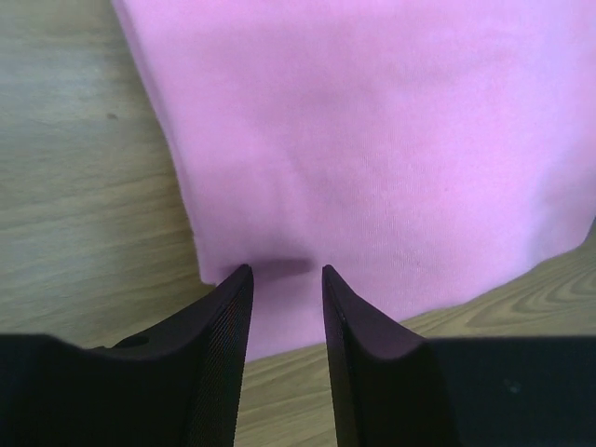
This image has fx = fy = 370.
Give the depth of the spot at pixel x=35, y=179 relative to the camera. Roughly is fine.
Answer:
roughly 126 millimetres
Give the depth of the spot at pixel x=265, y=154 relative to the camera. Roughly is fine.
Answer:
roughly 144 millimetres
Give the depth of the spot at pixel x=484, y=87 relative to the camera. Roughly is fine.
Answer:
roughly 162 millimetres
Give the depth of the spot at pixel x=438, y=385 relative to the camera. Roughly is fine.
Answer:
roughly 36 millimetres
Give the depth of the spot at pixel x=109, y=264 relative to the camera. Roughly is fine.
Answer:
roughly 143 millimetres
